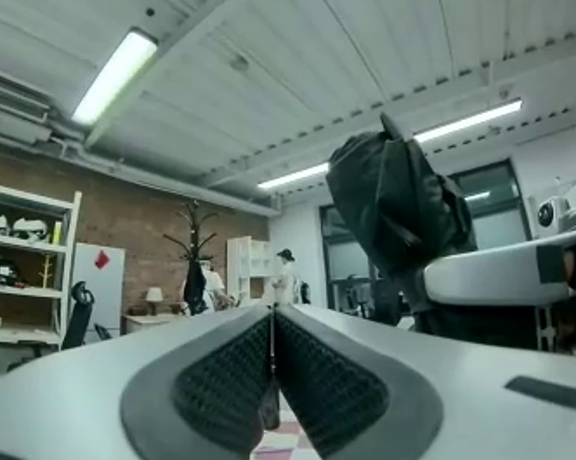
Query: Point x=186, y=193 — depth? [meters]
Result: The camera is 3.90m from point x=186, y=193.
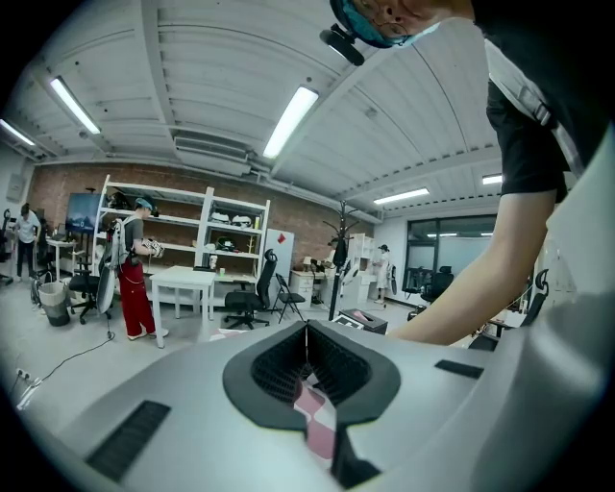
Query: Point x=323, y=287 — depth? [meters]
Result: The camera is 3.64m from point x=323, y=287.
